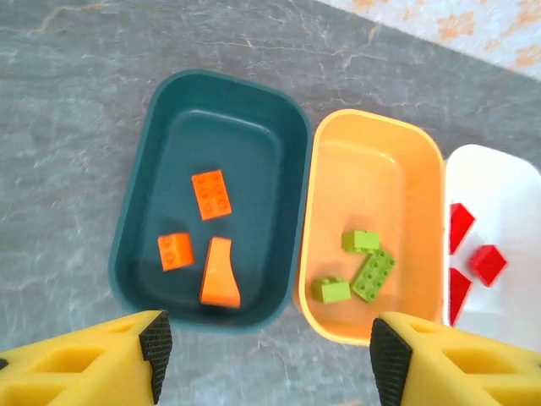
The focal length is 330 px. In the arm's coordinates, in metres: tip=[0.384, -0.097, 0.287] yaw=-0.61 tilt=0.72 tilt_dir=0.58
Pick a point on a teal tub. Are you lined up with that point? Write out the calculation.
Teal tub: at (135, 245)
Spot straight below the gripper: (195, 288)
Error right in the picture: about -0.061 m
Error up in the picture: about 0.043 m
Picture right, in the arm's axes = (cos(yaw), sin(yaw)) = (cos(-0.61), sin(-0.61)) = (0.820, -0.573)
Picture up, in the arm's axes = (-sin(yaw), cos(yaw)) = (0.573, 0.820)
Move = error right * picture right + error up * picture up = -0.061 * (0.820, -0.573) + 0.043 * (0.573, 0.820) = (-0.025, 0.070) m
New position = tip + move = (0.384, -0.097) + (-0.025, 0.070) = (0.359, -0.027) m
Length of the move = sqrt((-0.025)^2 + 0.070^2) = 0.074 m
Lined up (within 0.02 m)? 0.074 >= 0.02, so no
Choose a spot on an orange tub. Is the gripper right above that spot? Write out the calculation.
Orange tub: at (363, 169)
Spot straight below the gripper: (195, 288)
Error right in the picture: about 0.209 m
Error up in the picture: about 0.143 m
Picture right, in the arm's axes = (cos(yaw), sin(yaw)) = (cos(-0.61), sin(-0.61)) = (0.820, -0.573)
Picture up, in the arm's axes = (-sin(yaw), cos(yaw)) = (0.573, 0.820)
Move = error right * picture right + error up * picture up = 0.209 * (0.820, -0.573) + 0.143 * (0.573, 0.820) = (0.253, -0.002) m
New position = tip + move = (0.384, -0.097) + (0.253, -0.002) = (0.637, -0.099) m
Length of the move = sqrt(0.253^2 + (-0.002)^2) = 0.253 m
Lined up (within 0.02 m)? 0.253 >= 0.02, so no
